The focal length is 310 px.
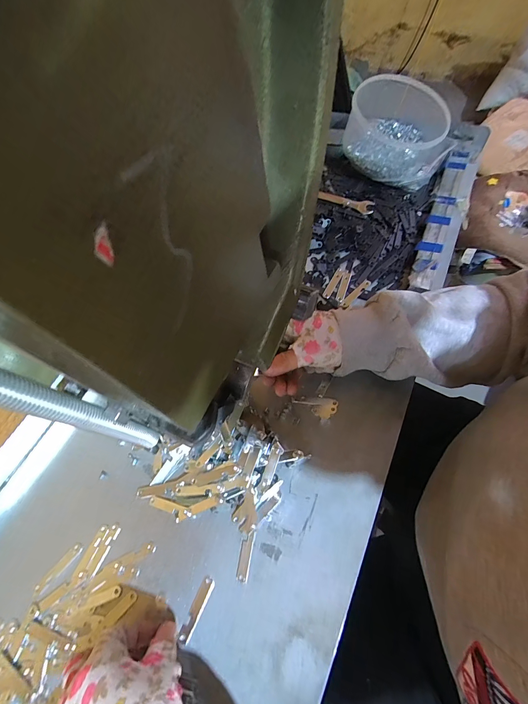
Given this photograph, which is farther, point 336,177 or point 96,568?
point 336,177

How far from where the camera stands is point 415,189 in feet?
1.65

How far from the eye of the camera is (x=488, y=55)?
189.6cm

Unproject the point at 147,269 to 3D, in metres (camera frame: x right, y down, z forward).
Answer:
(-0.029, -0.021, 0.077)

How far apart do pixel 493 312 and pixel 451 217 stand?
0.668 feet

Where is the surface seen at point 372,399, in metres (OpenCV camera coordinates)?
(0.125, 0.055, 0.357)

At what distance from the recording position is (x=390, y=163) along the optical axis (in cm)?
49.5

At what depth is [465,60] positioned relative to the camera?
1868 mm

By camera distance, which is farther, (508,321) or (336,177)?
(336,177)

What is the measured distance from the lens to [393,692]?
1.188 feet

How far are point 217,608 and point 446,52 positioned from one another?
2.97 m

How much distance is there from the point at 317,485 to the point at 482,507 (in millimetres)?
144

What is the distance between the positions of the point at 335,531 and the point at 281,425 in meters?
0.12

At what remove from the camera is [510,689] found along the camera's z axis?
197mm

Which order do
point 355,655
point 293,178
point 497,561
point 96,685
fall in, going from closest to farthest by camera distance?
point 293,178, point 96,685, point 497,561, point 355,655

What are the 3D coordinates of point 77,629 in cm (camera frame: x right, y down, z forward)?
(-17.7, 26.2, 29.3)

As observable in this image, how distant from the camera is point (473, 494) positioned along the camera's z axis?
27.7 cm

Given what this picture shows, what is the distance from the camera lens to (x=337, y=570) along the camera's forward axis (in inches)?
11.50

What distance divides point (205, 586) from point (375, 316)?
0.31 metres

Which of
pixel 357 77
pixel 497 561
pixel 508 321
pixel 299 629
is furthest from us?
pixel 357 77

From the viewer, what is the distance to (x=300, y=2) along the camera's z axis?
0.12 meters

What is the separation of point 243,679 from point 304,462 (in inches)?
7.28

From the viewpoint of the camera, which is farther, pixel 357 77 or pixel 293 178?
pixel 357 77
